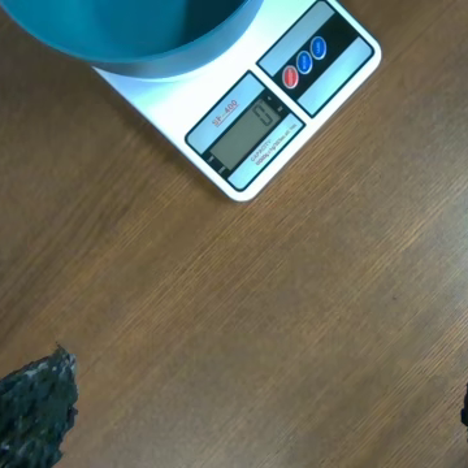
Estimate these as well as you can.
Euclidean distance to the white scale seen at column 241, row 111 from fingertips: 0.235m
